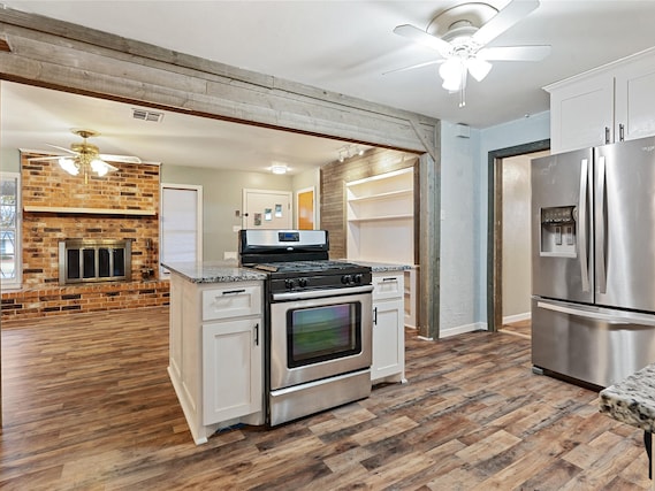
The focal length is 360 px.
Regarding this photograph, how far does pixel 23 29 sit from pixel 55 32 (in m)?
0.16

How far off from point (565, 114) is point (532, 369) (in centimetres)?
219

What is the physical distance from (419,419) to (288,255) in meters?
1.47

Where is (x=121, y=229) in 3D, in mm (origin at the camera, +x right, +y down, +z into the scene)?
(-3440, -269, 5996)

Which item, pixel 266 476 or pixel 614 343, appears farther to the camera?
pixel 614 343

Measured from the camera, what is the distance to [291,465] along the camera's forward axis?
6.08 feet

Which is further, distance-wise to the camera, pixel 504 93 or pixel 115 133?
pixel 115 133

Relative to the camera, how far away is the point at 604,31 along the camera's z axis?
7.87 ft

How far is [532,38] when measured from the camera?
2.49 metres

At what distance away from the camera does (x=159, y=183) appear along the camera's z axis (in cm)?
629

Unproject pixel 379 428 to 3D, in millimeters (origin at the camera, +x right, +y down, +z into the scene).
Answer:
(313, 1109, 2202)

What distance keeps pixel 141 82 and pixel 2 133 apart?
3459mm

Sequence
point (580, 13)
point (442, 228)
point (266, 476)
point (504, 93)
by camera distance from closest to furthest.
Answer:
point (266, 476) < point (580, 13) < point (504, 93) < point (442, 228)

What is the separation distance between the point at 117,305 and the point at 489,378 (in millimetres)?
5309

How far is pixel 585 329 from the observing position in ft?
8.96

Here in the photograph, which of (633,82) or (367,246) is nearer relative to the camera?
(633,82)

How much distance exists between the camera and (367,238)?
569cm

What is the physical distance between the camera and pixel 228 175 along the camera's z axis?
6.91m

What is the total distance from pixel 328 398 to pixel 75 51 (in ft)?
9.02

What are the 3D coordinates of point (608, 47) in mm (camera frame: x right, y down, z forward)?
(1982, -1399, 2590)

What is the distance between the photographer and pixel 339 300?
2474 mm

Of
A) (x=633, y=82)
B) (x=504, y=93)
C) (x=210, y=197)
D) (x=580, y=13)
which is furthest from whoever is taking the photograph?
(x=210, y=197)

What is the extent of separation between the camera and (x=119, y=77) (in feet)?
7.78
